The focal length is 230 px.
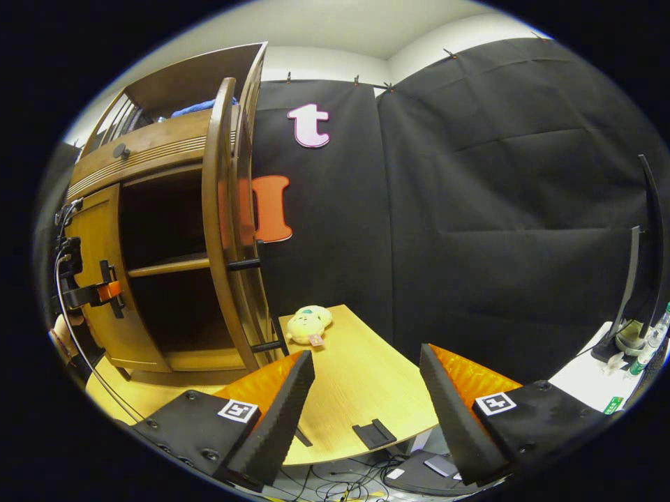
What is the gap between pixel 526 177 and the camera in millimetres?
464

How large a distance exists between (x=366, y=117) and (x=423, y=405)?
1.407m

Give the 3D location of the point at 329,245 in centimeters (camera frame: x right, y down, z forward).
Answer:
(-2.6, -3.3, 107.9)

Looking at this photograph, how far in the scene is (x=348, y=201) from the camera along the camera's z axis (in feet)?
3.500

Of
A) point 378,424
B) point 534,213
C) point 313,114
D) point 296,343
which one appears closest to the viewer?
point 378,424

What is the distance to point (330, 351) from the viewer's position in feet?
2.206

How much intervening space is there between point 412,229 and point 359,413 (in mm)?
868

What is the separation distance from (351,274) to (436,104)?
1039 millimetres

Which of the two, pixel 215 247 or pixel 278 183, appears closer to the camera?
pixel 215 247

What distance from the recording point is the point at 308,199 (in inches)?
40.50

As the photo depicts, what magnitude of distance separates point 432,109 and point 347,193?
637 millimetres

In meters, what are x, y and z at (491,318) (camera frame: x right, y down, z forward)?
(0.565, 0.283, 0.628)

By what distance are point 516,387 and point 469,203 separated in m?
0.811

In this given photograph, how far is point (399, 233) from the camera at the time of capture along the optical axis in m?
1.057

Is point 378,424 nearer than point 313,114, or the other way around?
point 378,424

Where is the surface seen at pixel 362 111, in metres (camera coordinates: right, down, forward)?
(0.128, -0.890, 1.017)

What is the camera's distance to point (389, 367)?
0.528 metres

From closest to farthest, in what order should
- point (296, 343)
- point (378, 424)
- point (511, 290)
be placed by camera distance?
point (378, 424)
point (511, 290)
point (296, 343)

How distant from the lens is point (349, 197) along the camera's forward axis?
3.493ft

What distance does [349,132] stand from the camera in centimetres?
101.7

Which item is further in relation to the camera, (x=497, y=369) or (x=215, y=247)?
(x=497, y=369)

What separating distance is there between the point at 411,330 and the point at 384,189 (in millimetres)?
845

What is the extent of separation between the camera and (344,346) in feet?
2.267
